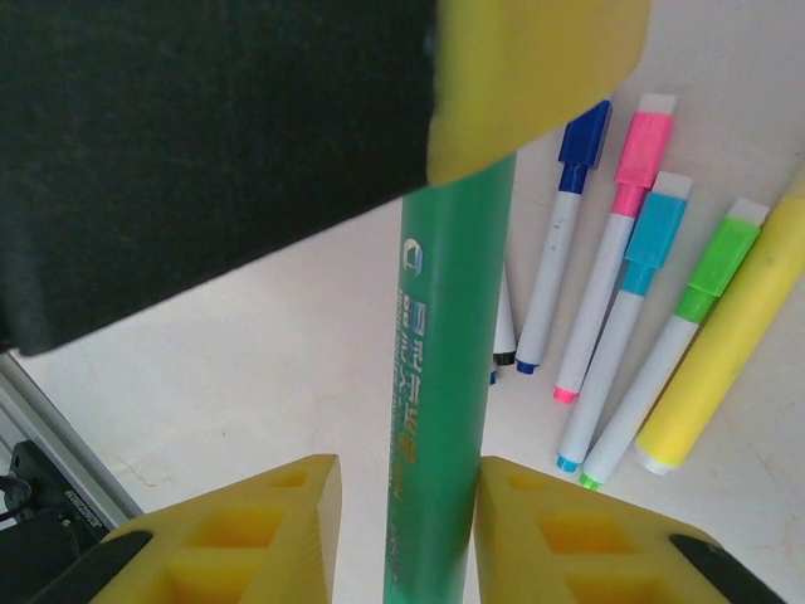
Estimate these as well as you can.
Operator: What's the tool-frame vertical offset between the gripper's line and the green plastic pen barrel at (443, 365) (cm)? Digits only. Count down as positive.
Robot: -3.1
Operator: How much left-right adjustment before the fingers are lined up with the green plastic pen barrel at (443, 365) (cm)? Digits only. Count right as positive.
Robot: +0.5
